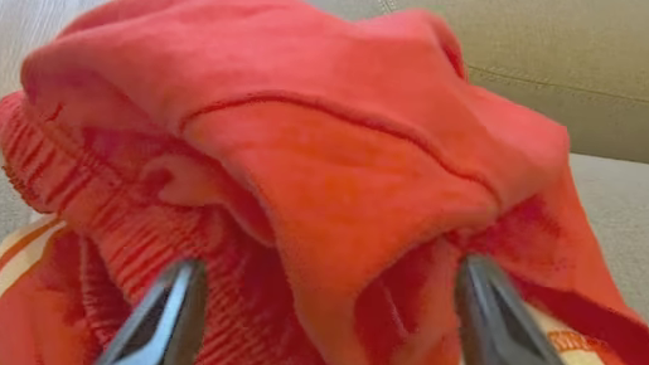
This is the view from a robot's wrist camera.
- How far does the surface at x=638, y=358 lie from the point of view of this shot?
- 0.152 m
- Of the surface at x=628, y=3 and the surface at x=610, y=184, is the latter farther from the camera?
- No
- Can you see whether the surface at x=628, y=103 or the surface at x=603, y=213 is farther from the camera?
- The surface at x=628, y=103
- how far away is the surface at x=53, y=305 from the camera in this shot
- 0.150 m
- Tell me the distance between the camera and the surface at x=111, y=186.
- 0.136 m
